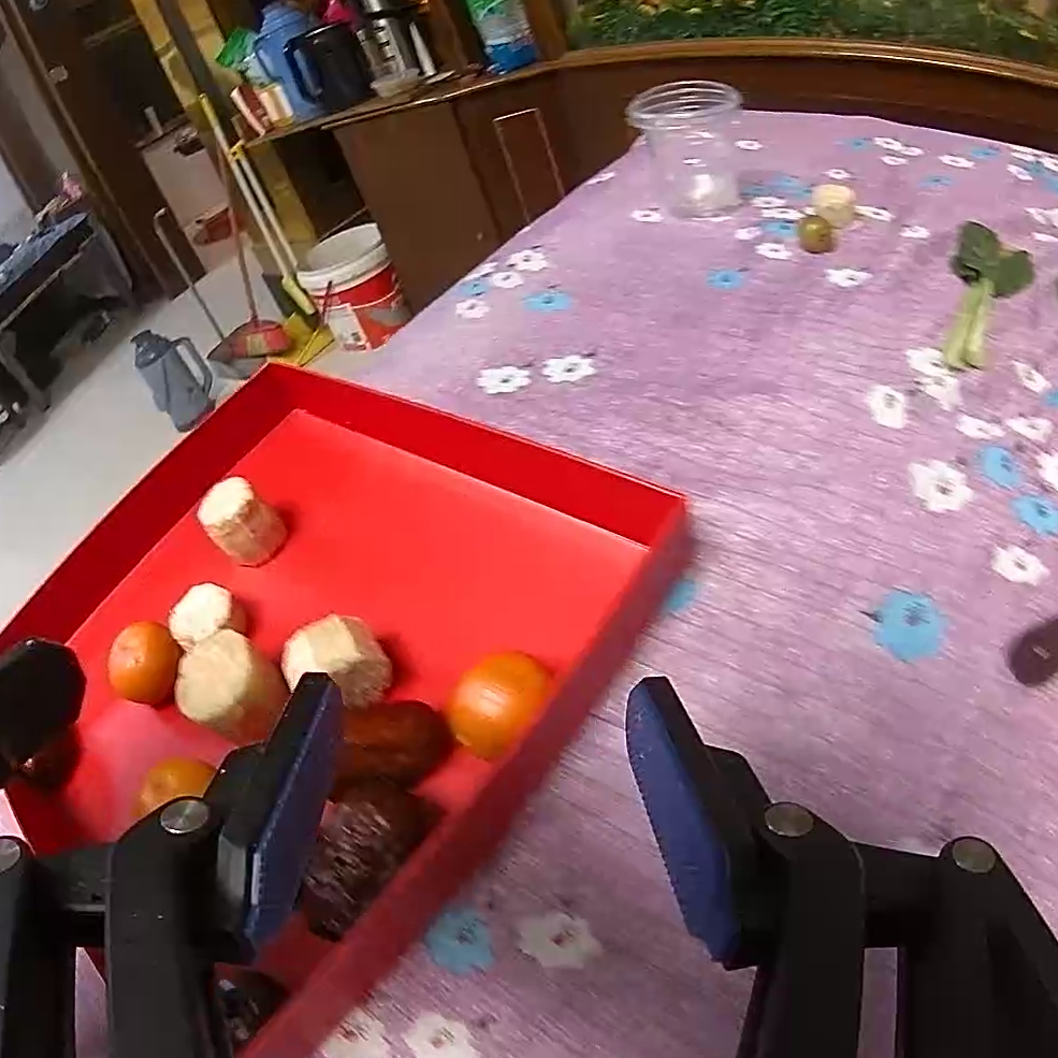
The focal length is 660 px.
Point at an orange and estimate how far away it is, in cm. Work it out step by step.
Pixel: (499, 695)
Edges: (460, 743), (532, 658)
Apparent span = √((532 − 460)² + (743 − 658)²) = 111 px
Actual span ≈ 3.2 cm
Depth = focal length × actual span ÷ apparent span = 660 × 3.2 ÷ 111 = 19.0 cm
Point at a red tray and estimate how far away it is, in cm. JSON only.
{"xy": [469, 539], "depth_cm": 25.8}
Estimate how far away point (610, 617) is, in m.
0.18
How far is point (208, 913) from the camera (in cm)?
6.3
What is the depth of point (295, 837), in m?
0.08
